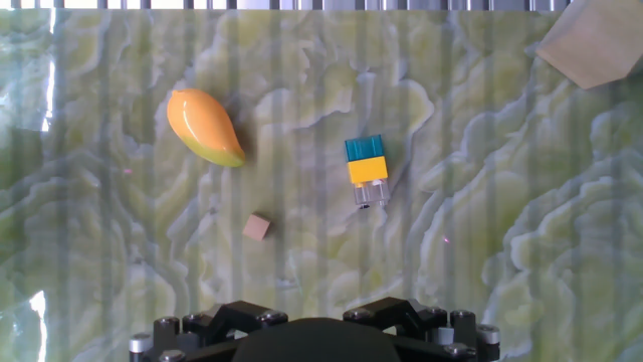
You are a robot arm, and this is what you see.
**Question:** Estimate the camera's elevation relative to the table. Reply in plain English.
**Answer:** The lens's height over the table is 42.4 cm.

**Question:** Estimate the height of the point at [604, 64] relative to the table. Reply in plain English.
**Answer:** Relative to the table, the height of the point at [604, 64] is 5.4 cm.

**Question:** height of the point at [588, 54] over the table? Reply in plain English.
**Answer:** Relative to the table, the height of the point at [588, 54] is 5.1 cm.

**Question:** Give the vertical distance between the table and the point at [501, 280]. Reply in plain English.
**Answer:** The point at [501, 280] is 0.0 cm above the table.

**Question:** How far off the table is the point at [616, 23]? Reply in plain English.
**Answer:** Measured up from the table, the point at [616, 23] is at 6.6 cm.

